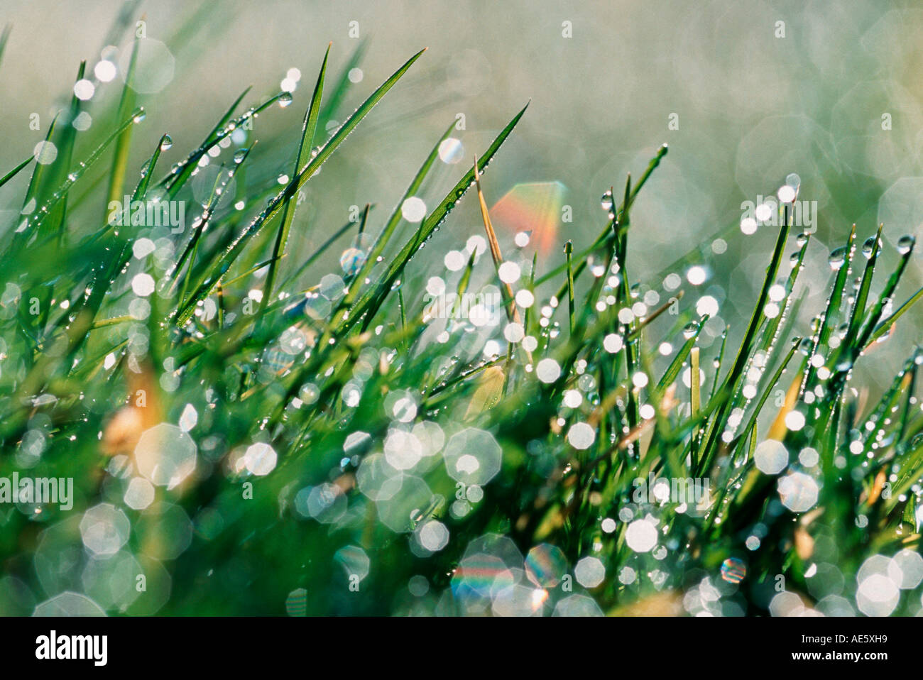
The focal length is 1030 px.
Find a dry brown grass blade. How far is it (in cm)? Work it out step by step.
Location: (497, 250)
Edges: (474, 157), (530, 360)
Apparent size = sqrt((530 - 474)^2 + (360 - 157)^2) = 211 px
Real size ≈ 2.5 cm
Depth = focal length * real size / apparent size = 1030 * 2.5 / 211 = 12.2 cm
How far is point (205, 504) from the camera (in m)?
0.097
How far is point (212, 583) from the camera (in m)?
0.092
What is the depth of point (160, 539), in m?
0.093
